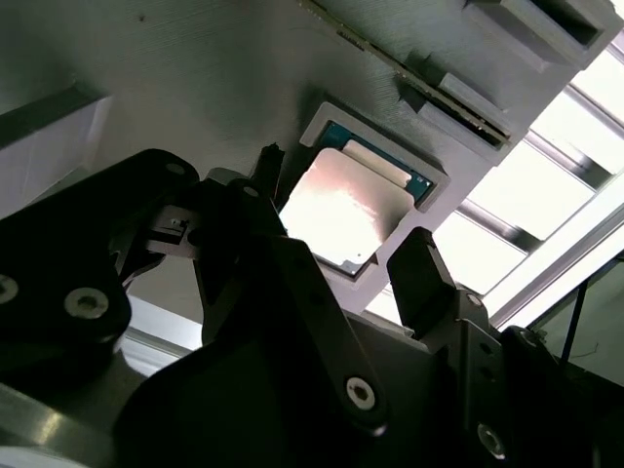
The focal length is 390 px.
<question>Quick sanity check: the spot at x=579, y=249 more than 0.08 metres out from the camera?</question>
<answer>Yes.</answer>
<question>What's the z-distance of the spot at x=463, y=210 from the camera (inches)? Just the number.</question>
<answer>6.8</answer>
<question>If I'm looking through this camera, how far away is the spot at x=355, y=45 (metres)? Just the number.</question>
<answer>0.125</answer>
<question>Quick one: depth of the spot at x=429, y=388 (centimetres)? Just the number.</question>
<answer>8.1</answer>
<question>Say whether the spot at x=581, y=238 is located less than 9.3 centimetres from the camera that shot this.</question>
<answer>No.</answer>
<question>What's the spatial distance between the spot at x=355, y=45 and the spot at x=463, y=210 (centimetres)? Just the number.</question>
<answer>8.8</answer>
